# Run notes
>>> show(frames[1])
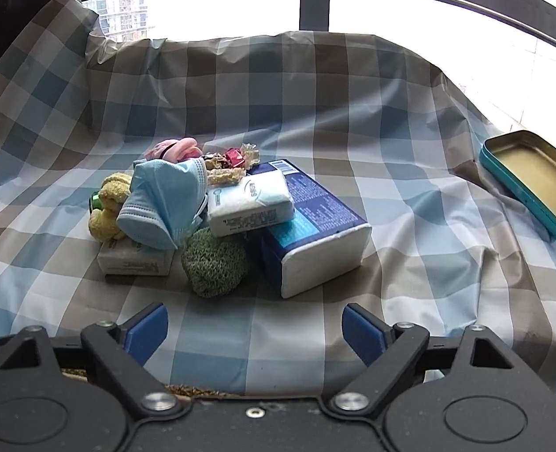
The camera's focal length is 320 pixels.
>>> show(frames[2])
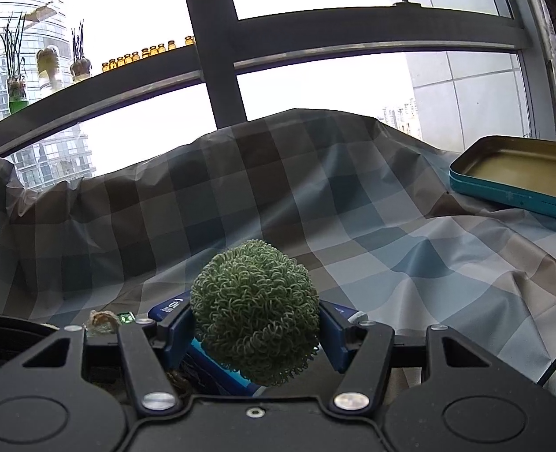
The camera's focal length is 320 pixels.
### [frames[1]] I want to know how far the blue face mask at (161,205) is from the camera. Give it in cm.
27.6 centimetres.

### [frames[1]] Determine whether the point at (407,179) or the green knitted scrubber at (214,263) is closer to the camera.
The green knitted scrubber at (214,263).

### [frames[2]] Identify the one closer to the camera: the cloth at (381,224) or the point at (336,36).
The cloth at (381,224).

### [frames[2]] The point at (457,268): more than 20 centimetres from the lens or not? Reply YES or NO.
YES.

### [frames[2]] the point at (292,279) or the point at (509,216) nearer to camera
The point at (292,279).

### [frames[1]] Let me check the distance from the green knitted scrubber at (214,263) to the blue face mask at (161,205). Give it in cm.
6.8 centimetres.

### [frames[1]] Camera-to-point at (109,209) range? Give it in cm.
29.9 centimetres.

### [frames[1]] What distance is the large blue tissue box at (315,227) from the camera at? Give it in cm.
29.4 centimetres.

